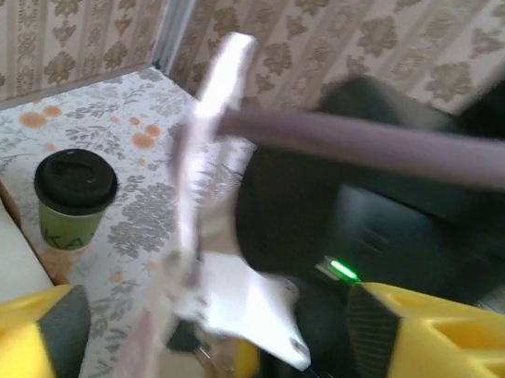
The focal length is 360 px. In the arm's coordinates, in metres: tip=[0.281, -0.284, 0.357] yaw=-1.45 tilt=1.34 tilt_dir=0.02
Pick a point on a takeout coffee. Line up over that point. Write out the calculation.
Takeout coffee: pixel (75, 201)
Spot straight below the gripper: below the image
Error right in the image ≈ -0.070 m
Error up in the image ≈ 0.209 m
Image right, in the arm's axes = (cos(yaw), sin(yaw)) = (cos(-1.45), sin(-1.45)) = (0.121, -0.993)
Image up, in the arm's axes = (-sin(yaw), cos(yaw)) = (0.993, 0.121)
Move = error right × image right + error up × image up = -0.070 × (0.121, -0.993) + 0.209 × (0.993, 0.121) = (0.199, 0.095) m
Goal = tip + move = (0.281, -0.284) + (0.199, 0.095) = (0.480, -0.189) m
Length of the move = √(0.199² + 0.095²) = 0.221 m
Already lined up (within 0.02 m)? 0.221 ≥ 0.02, so no
